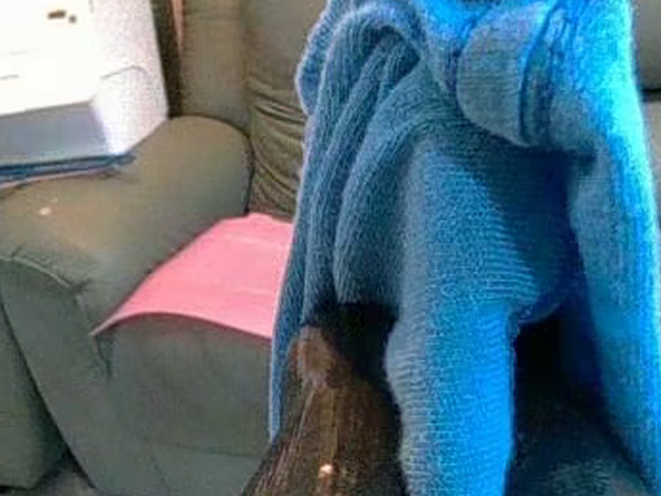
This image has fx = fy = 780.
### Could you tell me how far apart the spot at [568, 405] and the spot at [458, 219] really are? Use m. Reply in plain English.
In the real scene, the spot at [568, 405] and the spot at [458, 219] are separated by 0.020 m, point to point.

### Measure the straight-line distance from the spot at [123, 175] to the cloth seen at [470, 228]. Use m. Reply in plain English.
As the crow flies, the spot at [123, 175] to the cloth seen at [470, 228] is 1.223 m.

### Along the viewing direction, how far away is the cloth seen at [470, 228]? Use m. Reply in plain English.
The camera sees the cloth seen at [470, 228] at a depth of 0.065 m.

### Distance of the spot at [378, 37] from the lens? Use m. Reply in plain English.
Judging by eye, the spot at [378, 37] is 0.083 m from the camera.

